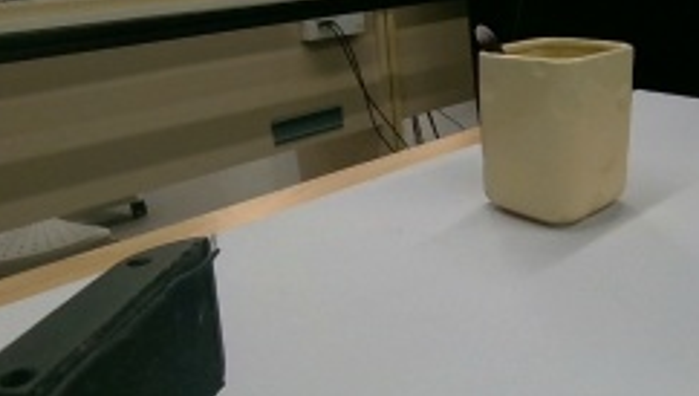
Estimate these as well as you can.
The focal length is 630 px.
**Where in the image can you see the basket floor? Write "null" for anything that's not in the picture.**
null

**Find the wooden desk. Give the pixel, then the depth in cm. Write "null" for anything that's not in the picture.**
<128, 65>, 141.0 centimetres

**What's the 3D distance the spot at pixel <657, 203> to the spot at pixel <21, 177>? [cm] Reply in plain English.**
Just about 128.6 centimetres.

**Do you think the spot at pixel <296, 91> or the cup is closer to the camera? Reply in plain English. Write "null" for anything that's not in the picture.**
The cup sits closer.

**What's the depth to the spot at pixel <463, 160>? [cm] Reply in plain English.**
It's roughly 54.9 centimetres from the lens.

